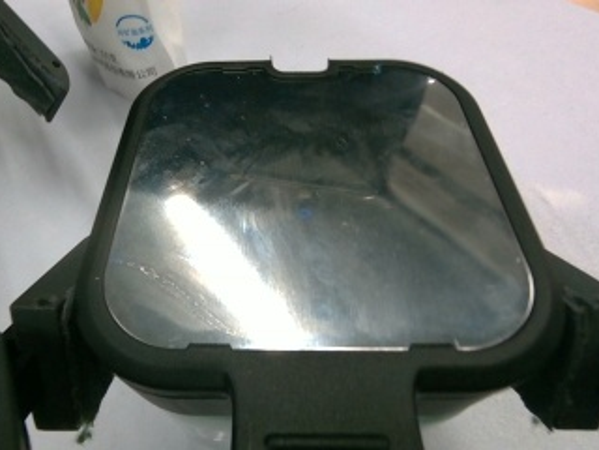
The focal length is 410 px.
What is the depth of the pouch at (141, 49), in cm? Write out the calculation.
Real size: about 4.9 cm
Edges: (88, 49), (182, 49)
Size in pixels = 182 - 88 = 94 px
Depth = focal length * real size / size in pixels = 410 * 4.9 / 94 = 21.4 cm
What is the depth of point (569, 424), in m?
0.072
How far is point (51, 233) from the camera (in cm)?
18.4
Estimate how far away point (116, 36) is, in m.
0.201
